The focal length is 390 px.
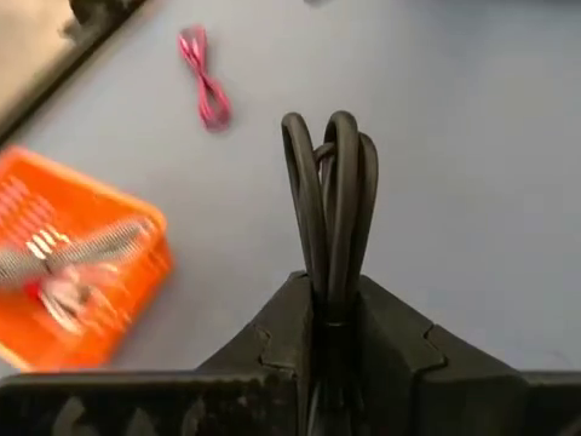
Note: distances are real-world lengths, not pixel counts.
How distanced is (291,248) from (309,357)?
0.664ft

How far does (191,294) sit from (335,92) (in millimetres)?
221

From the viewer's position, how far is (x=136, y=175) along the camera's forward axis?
0.35 meters

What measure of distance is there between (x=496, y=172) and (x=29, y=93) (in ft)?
1.52

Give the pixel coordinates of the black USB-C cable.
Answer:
(327, 182)

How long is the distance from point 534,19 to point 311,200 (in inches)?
16.03

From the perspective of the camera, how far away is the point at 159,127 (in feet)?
1.24

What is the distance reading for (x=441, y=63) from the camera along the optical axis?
0.36 m

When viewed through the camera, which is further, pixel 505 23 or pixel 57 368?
pixel 505 23

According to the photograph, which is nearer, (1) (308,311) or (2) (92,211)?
(1) (308,311)

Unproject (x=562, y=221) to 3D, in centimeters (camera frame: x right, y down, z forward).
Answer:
(18.9, 0.2, 26.7)

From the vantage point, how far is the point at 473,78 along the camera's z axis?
1.138 ft

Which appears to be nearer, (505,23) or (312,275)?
(312,275)

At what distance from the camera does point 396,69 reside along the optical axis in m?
0.37

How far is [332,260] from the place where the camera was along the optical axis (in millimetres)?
93

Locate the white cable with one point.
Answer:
(70,300)

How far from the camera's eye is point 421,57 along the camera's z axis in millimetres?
370

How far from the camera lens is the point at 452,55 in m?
0.37

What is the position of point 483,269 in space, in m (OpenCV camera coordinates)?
(0.129, 0.035, 0.260)
